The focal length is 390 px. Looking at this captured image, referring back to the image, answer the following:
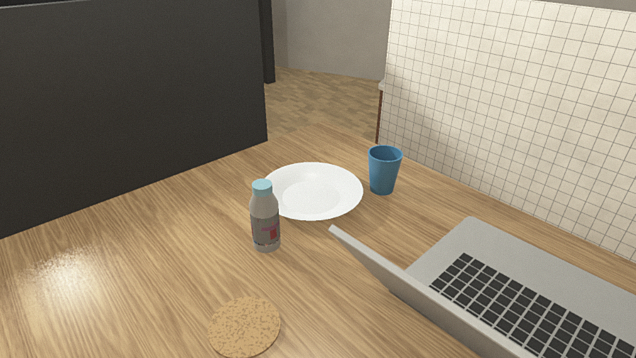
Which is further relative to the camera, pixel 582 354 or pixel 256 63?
pixel 256 63

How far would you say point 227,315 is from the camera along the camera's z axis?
20.38 inches

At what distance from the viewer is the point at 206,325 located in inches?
20.01

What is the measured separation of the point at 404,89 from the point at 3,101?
969 mm

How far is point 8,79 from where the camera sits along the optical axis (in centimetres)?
80.2

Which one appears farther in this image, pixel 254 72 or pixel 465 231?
pixel 254 72

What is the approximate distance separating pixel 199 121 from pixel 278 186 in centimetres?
49.3

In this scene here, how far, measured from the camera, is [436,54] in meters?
1.02

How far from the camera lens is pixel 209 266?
1.958 ft

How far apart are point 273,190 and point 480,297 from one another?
40.1 cm

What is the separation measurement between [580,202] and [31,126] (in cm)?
123.8

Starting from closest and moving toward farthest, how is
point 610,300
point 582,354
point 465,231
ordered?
point 582,354, point 610,300, point 465,231

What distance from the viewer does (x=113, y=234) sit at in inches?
25.88

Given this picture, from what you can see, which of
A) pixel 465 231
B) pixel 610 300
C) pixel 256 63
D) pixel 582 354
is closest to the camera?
pixel 582 354

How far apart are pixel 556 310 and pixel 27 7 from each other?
3.488ft

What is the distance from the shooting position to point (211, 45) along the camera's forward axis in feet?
3.51

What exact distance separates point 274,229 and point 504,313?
1.116 feet

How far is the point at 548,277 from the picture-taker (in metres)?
0.57

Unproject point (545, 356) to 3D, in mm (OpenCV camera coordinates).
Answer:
(268, 210, 460)

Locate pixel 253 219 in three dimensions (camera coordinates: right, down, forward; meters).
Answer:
(-0.097, 0.061, 0.592)

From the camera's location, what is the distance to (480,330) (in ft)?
0.95

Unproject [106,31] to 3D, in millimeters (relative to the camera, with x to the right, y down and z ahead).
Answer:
(-479, -334, 886)
